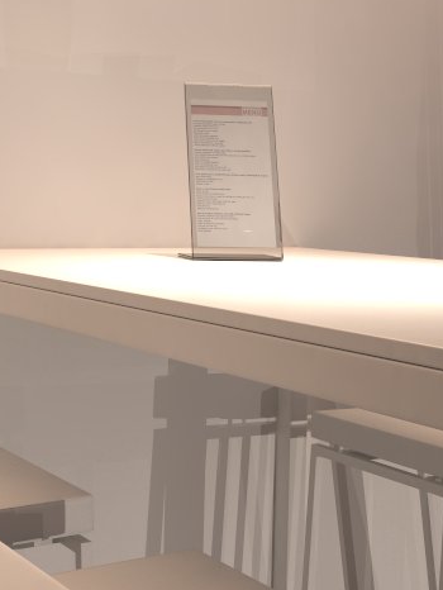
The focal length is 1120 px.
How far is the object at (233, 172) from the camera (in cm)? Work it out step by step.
Edges: (233, 85), (233, 259)
Physical size ≈ 32.7 cm
Apparent size = 259 - 85 = 174 px
Depth = focal length × physical size / apparent size = 1120 × 32.7 / 174 = 210.5 cm
